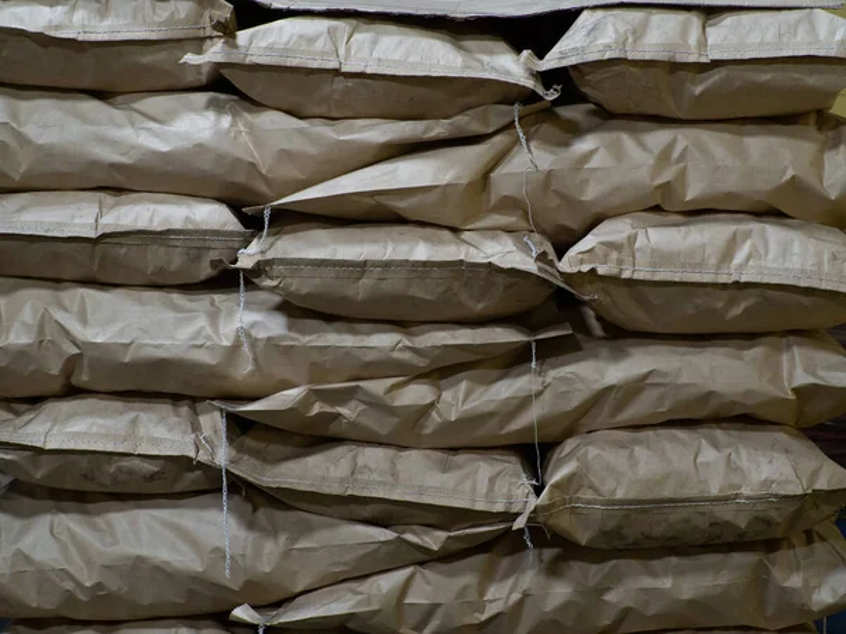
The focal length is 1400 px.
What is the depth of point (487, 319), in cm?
178.4
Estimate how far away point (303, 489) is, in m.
1.785
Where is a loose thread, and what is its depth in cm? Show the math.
Location: (224, 495)
Edges: (222, 410), (227, 578)
Size in the image = √((227 − 222)² + (578 − 410)²) = 168 px
Physical size ≈ 21.7 cm
Depth = focal length × physical size ÷ size in the image = 1400 × 21.7 ÷ 168 = 180.8 cm
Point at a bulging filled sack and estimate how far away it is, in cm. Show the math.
Location: (371, 69)
Edges: (185, 58), (540, 83)
Size in the image = √((540 − 185)² + (83 − 58)²) = 356 px
Physical size ≈ 44.3 cm
Depth = focal length × physical size ÷ size in the image = 1400 × 44.3 ÷ 356 = 174.2 cm
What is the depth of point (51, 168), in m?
1.790
